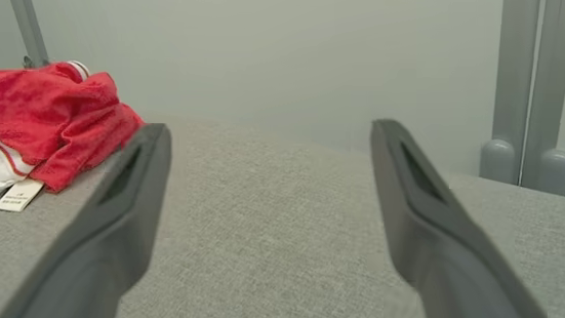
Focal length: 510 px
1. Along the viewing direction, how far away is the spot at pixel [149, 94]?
0.973 metres
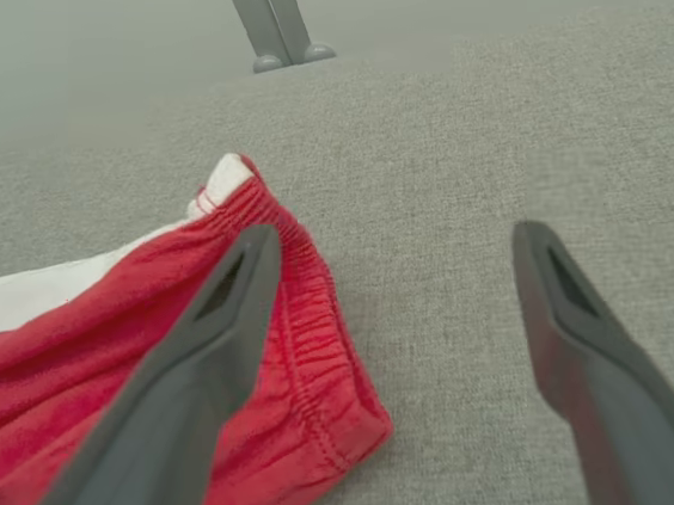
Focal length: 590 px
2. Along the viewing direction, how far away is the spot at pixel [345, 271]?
0.234 metres
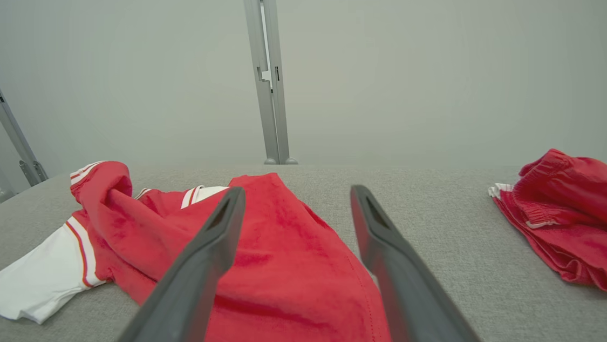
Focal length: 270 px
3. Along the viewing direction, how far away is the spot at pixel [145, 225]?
0.242 metres
